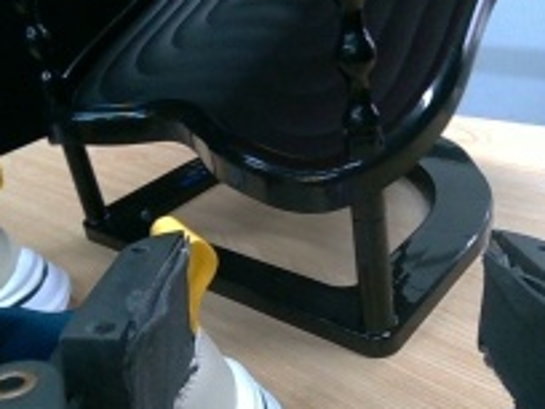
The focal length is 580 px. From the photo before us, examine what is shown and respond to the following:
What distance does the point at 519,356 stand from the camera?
0.087m

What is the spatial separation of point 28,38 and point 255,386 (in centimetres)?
27.6

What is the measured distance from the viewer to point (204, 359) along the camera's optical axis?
8.08 inches

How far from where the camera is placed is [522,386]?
0.086 meters

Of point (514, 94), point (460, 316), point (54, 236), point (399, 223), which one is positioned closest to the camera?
point (460, 316)

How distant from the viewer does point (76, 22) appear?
1.350 meters

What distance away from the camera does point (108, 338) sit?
0.071 metres

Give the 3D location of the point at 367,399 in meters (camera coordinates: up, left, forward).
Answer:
(-0.091, -0.044, 0.263)

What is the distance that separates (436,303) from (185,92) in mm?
187

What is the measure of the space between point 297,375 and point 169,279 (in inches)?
8.27

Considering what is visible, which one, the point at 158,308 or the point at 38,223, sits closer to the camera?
the point at 158,308

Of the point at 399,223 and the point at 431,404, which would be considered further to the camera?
the point at 399,223

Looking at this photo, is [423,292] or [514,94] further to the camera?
[514,94]

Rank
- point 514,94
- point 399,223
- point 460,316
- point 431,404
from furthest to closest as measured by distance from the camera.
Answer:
point 514,94, point 399,223, point 460,316, point 431,404

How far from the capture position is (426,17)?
0.290 meters

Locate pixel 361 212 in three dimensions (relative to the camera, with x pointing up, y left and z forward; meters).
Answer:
(-0.004, -0.039, 0.255)

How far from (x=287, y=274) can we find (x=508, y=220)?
0.154 m

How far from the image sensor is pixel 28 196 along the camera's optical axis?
1.744 feet

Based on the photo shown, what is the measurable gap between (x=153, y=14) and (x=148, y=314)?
38.5cm

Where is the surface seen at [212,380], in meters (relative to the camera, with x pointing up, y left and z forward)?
(-0.064, 0.022, 0.205)

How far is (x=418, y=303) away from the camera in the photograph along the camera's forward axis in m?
0.300

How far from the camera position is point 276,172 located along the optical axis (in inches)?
10.01

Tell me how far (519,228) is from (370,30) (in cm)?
16.3
